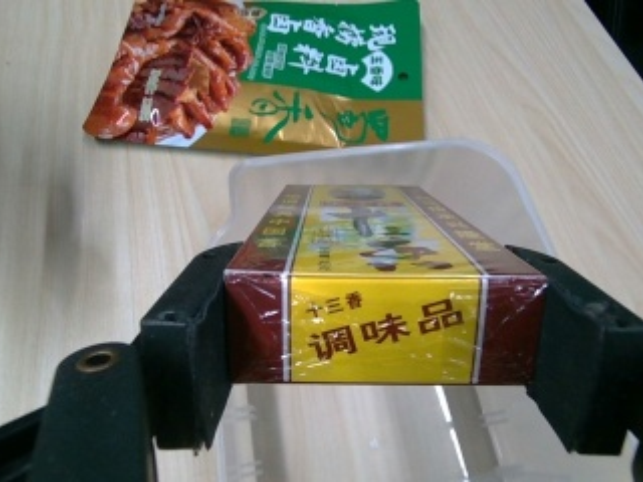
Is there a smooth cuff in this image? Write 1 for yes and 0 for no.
0

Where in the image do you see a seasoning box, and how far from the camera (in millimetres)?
<384, 288>, 74 millimeters

